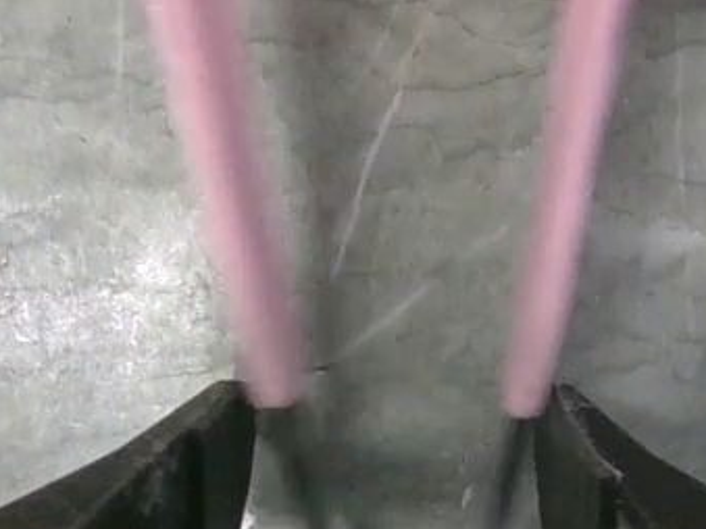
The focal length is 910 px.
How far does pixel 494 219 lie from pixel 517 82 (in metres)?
0.02

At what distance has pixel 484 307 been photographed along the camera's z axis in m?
0.15

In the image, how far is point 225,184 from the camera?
0.14 meters

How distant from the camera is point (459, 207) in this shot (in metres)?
0.14

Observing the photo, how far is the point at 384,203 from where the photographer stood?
143 mm

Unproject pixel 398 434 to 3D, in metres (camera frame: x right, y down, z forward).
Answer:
(0.008, 0.029, 0.154)

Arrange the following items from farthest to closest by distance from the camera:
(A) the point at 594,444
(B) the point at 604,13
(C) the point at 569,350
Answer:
(C) the point at 569,350 → (B) the point at 604,13 → (A) the point at 594,444

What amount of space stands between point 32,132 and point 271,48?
0.04 m

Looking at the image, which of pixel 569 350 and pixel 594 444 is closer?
pixel 594 444

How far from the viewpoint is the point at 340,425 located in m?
0.15

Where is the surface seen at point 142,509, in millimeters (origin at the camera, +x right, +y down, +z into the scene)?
(-23, 27, 100)

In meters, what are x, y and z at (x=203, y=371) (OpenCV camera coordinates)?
(-0.025, 0.018, 0.154)

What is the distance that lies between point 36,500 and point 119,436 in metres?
0.06

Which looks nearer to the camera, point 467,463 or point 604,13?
point 604,13

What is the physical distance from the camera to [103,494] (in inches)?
3.82

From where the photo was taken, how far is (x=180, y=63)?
0.14 m

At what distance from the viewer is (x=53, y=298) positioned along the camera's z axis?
0.15 m

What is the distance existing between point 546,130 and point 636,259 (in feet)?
0.08

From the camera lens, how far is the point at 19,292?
15.3cm

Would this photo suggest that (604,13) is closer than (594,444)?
No

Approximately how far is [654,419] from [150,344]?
0.282ft

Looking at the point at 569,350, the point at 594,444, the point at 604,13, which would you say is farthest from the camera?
the point at 569,350

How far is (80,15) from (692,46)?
9.2 cm
